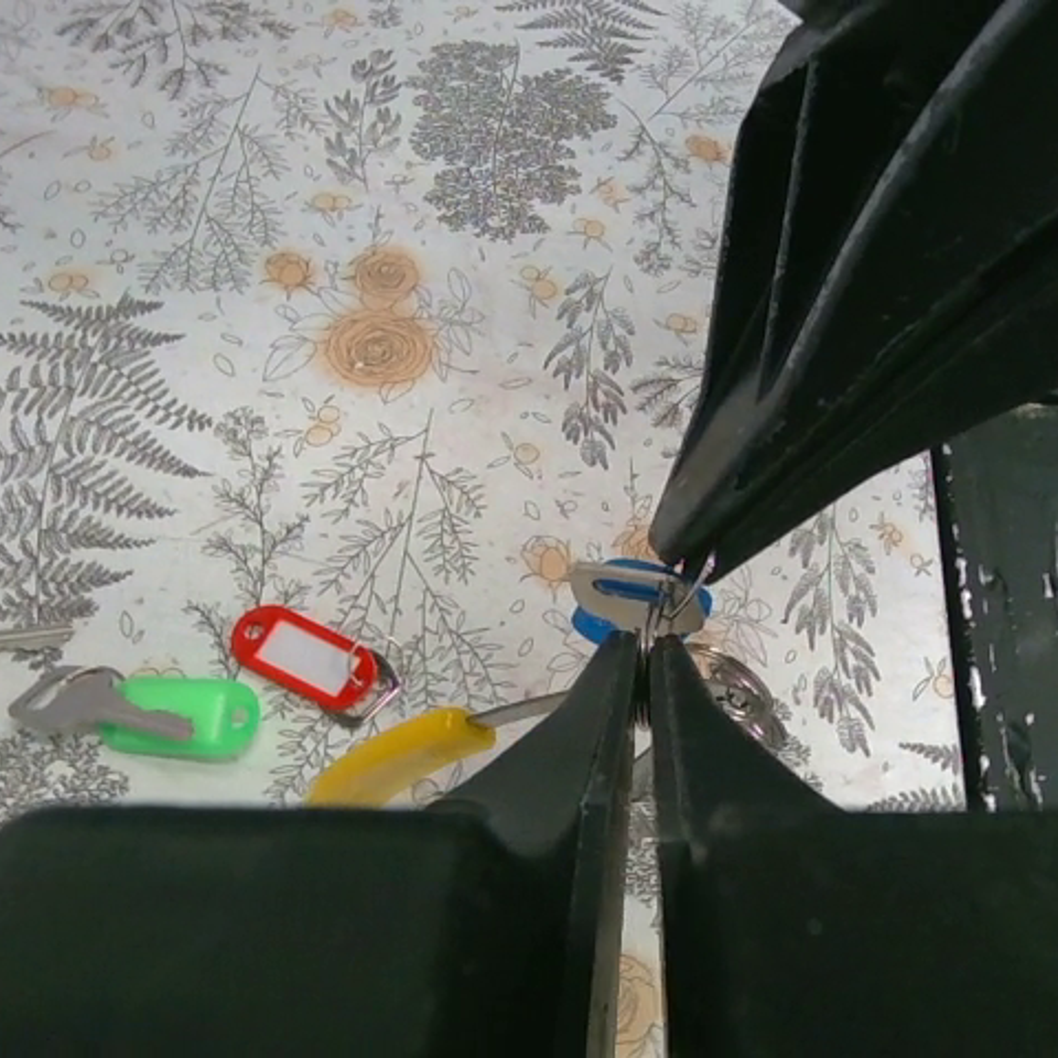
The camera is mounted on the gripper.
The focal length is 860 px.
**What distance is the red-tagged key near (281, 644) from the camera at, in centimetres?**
27.1 cm

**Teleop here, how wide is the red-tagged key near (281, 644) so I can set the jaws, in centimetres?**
2.2 cm

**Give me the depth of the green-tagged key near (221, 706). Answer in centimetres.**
25.1 cm

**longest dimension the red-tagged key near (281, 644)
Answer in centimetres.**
4.9 cm

